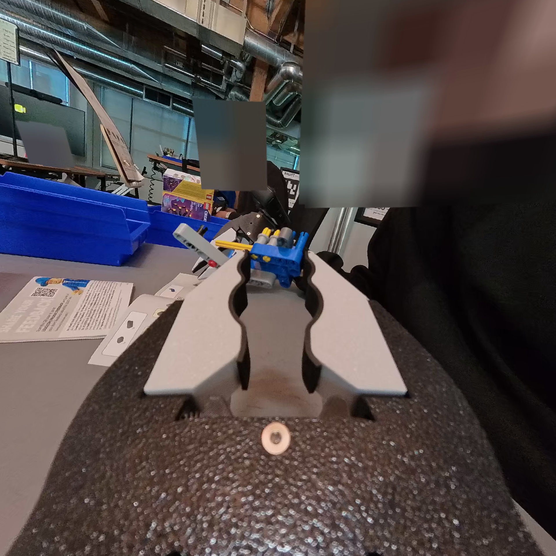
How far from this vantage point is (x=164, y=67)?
14.389ft

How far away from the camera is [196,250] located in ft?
0.599

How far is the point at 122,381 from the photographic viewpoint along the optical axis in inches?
2.55

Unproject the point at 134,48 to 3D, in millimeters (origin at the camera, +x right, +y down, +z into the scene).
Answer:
(-2557, -4092, 4165)

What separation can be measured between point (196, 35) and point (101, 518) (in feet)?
13.859

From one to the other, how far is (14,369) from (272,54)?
4127mm

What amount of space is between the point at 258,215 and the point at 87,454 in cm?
39.7

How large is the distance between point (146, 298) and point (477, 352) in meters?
0.367

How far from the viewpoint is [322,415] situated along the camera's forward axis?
6.0 centimetres

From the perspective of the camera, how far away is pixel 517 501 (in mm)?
180

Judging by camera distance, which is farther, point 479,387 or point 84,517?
point 479,387

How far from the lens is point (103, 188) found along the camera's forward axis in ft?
12.819

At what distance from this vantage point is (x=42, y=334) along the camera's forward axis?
217mm

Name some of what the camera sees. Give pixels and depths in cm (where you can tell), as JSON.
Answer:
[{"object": "grey beam", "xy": [197, 243], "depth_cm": 18.0}, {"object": "yellow axle", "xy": [233, 245]}, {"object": "small lego assembly", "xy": [275, 259], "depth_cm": 13.2}]

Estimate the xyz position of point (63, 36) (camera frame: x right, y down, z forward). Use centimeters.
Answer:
(-372.2, -418.9, 404.3)

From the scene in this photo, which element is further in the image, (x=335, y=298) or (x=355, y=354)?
(x=335, y=298)

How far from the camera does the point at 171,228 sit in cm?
67.1

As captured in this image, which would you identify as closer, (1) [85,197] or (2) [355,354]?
(2) [355,354]
